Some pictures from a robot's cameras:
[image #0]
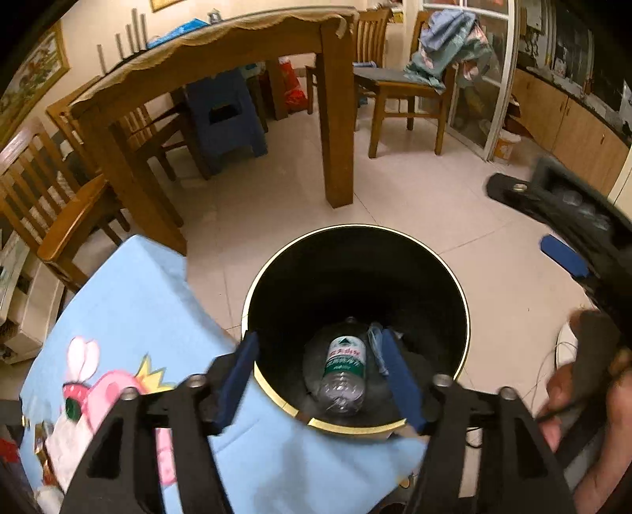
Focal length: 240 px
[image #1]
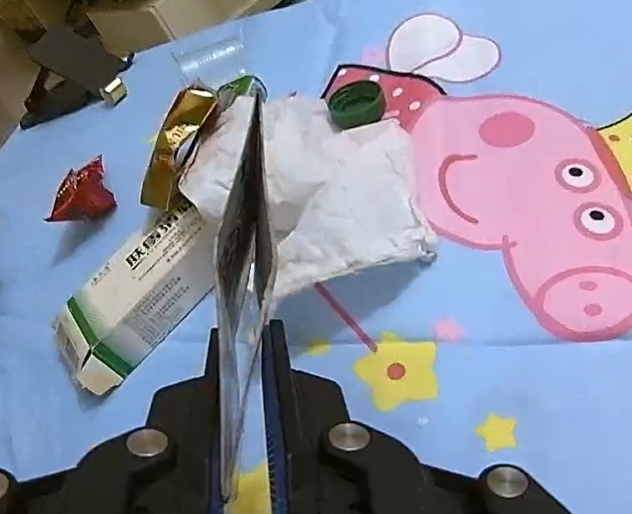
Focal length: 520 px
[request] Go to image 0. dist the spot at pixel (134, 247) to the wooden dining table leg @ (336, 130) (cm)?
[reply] 64.1
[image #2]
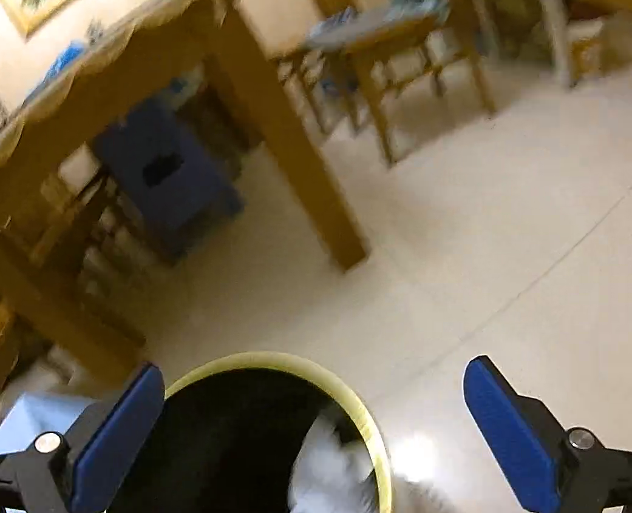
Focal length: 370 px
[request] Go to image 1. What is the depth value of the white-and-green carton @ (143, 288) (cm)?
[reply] 22.6
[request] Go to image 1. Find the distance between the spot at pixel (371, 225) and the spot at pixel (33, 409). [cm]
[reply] 19.7
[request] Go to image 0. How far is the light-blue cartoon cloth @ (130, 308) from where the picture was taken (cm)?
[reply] 21.5
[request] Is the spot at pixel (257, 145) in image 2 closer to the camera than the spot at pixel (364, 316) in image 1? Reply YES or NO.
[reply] NO
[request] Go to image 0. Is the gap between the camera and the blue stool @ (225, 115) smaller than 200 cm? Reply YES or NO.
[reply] YES
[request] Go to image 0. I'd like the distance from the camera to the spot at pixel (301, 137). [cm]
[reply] 136.4
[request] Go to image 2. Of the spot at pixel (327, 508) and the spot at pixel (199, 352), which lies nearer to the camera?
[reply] spot at pixel (327, 508)
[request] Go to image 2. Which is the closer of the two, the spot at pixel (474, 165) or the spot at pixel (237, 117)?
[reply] spot at pixel (474, 165)
